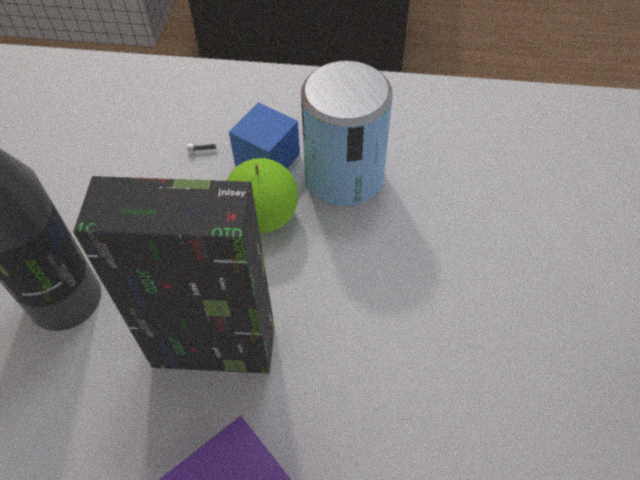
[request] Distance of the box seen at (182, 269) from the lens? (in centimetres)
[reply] Along the camera's viewing axis, the box seen at (182, 269) is 36.7 cm out.
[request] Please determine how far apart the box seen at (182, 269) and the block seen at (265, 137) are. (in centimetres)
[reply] A string stretched from the box seen at (182, 269) to the block seen at (265, 137) would measure 23.0 cm.
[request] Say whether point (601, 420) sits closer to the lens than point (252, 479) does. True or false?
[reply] False.
